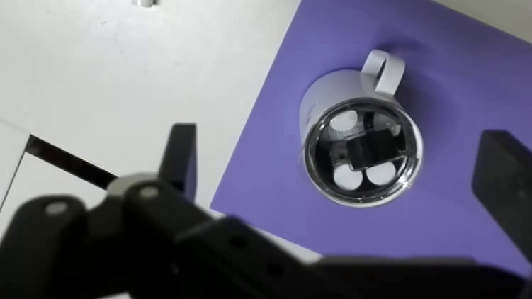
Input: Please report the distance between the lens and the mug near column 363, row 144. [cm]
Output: 37.8
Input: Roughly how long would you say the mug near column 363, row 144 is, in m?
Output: 0.115
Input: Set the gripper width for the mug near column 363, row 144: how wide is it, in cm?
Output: 8.0
